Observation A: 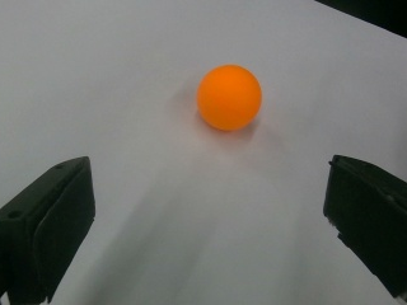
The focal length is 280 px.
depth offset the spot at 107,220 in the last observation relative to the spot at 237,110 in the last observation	-25 mm
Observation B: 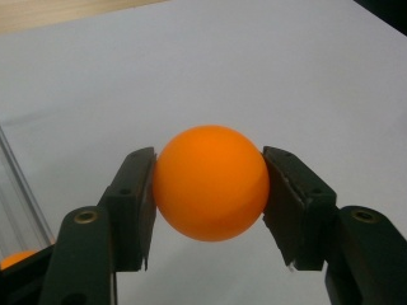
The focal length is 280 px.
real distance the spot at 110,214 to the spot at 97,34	279 mm
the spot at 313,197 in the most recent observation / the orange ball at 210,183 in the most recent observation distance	26 mm
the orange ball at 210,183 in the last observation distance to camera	72 mm
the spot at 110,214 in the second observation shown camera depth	71 mm
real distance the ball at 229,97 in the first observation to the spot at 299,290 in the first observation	105 mm
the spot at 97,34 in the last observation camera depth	291 mm
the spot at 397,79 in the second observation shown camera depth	403 mm
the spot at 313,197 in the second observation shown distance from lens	71 mm
